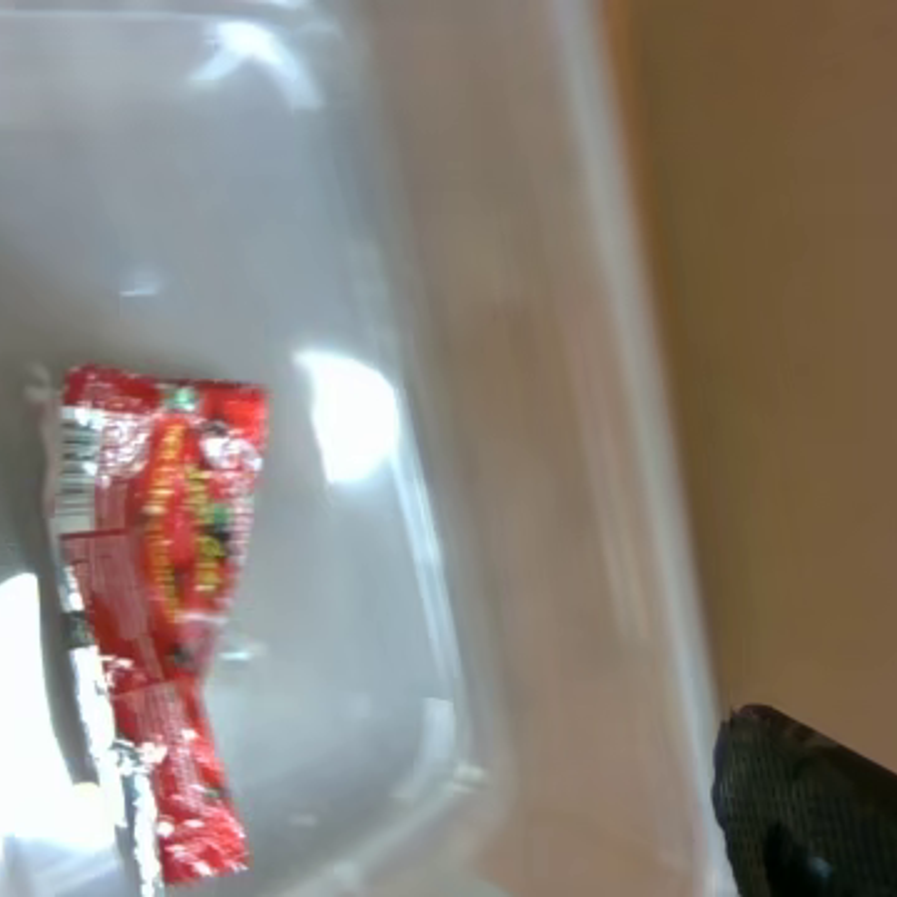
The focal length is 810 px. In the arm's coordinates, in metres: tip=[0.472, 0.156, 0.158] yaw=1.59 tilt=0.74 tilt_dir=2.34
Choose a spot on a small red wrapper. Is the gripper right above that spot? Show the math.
Small red wrapper: at (160, 437)
Spot straight below the gripper: (18, 577)
Error right in the image ~ 0.030 m
Error up in the image ~ 0.039 m
Image right, in the arm's axes = (cos(yaw), sin(yaw)) = (cos(1.59), sin(1.59)) = (-0.019, 1.000)
Image up, in the arm's axes = (-sin(yaw), cos(yaw)) = (-1.000, -0.019)
Move = error right * image right + error up * image up = 0.030 * (-0.019, 1.000) + 0.039 * (-1.000, -0.019) = (-0.040, 0.029) m
Target = tip + move = (0.472, 0.156) + (-0.040, 0.029) = (0.432, 0.185) m
Distance to move = sqrt((-0.040)**2 + 0.029**2) = 0.049 m
Lined up (within 0.02 m)? 0.049 >= 0.02, so no
